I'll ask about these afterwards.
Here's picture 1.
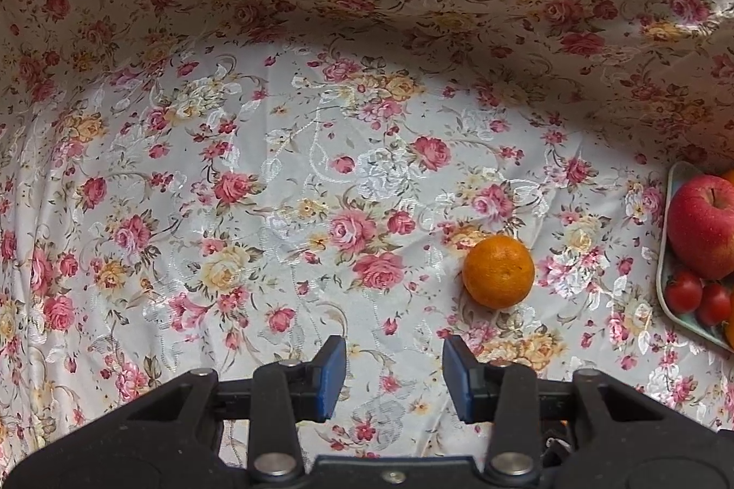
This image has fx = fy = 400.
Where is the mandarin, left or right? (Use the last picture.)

right

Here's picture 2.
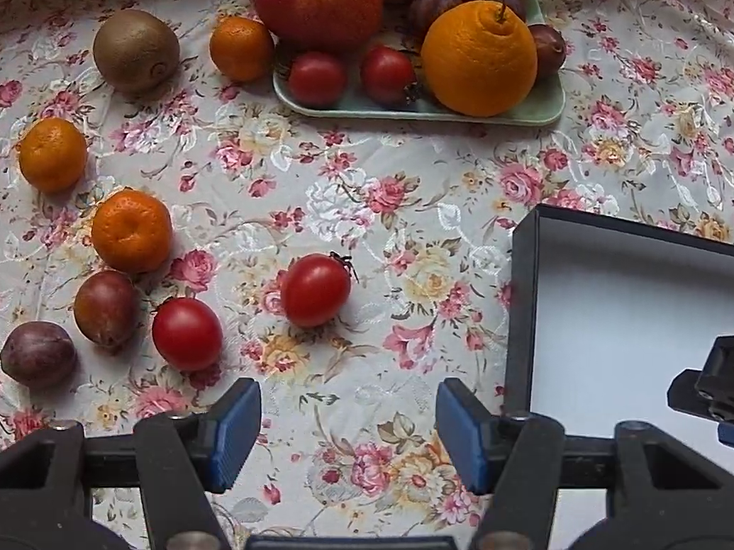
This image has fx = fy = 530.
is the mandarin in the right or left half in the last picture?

left

